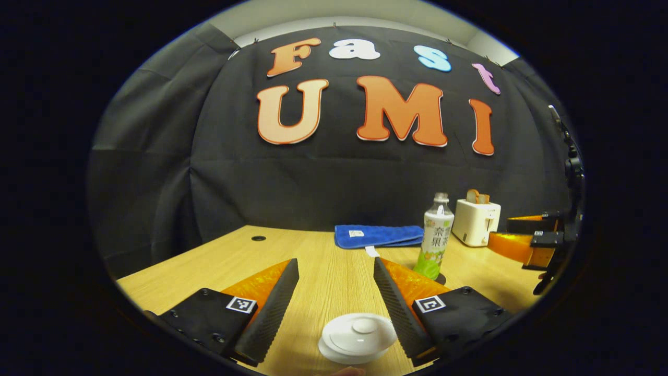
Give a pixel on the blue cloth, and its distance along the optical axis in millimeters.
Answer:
[379, 235], 553 millimeters

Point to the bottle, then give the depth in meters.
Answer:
(435,243), 0.256 meters

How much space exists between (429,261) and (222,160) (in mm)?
826

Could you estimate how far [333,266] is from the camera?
0.402 metres

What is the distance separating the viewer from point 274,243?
540mm

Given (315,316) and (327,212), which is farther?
(327,212)

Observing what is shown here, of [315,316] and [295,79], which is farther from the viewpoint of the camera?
[295,79]

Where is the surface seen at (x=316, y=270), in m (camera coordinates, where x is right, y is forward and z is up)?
(-0.046, 0.376, -0.231)

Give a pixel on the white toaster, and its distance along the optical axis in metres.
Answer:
(475, 222), 0.397 metres

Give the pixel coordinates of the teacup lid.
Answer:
[358, 335]

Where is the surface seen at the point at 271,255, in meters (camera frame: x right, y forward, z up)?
(-0.190, 0.443, -0.221)

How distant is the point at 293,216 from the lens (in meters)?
0.687

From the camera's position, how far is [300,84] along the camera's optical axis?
0.580m

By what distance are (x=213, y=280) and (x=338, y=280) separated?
0.291 m

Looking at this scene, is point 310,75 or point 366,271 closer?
point 366,271

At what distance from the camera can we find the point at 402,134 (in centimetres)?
57.2

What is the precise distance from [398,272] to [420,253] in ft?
0.742

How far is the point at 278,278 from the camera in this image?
10.7 cm

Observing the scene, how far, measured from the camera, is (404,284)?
3.69 inches

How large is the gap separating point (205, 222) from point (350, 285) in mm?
700

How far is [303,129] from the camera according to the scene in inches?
24.32
